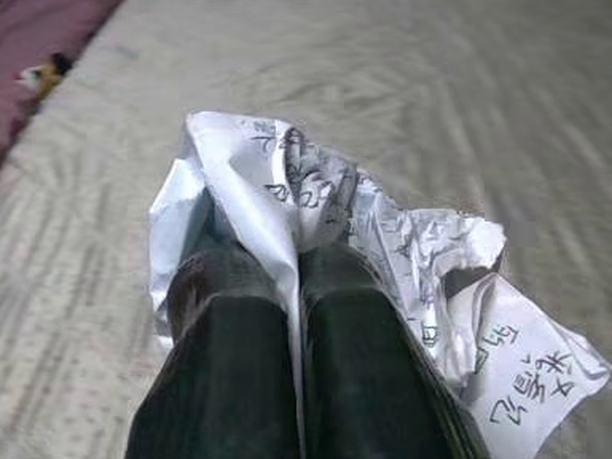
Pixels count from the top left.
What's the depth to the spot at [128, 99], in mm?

894 mm or so.

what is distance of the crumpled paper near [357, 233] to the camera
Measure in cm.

About 11.6 cm.

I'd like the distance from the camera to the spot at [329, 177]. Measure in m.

Maybe 0.114 m.

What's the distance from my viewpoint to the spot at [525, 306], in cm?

Maybe 12.1 cm.

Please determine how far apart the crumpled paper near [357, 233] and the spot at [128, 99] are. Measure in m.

It's about 0.840 m.

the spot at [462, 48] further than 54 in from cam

Nope.

